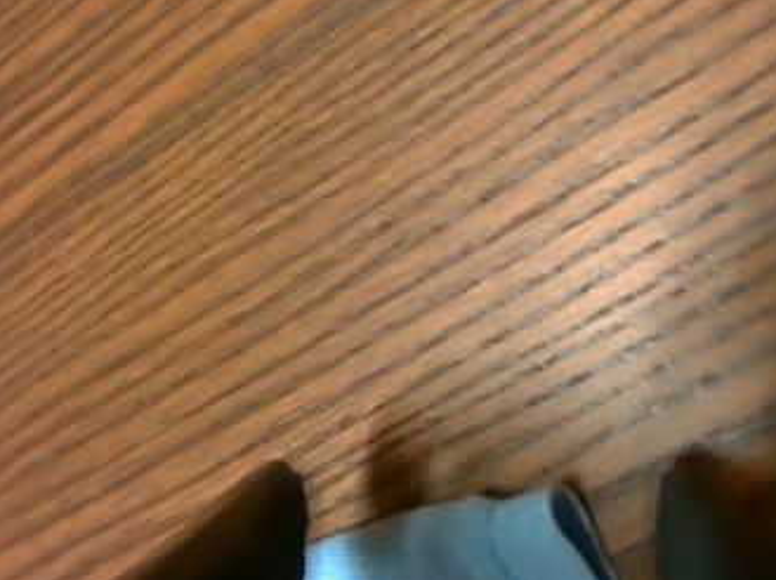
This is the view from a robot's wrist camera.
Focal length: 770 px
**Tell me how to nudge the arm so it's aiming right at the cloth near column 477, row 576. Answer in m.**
left by 0.000 m / down by 0.016 m

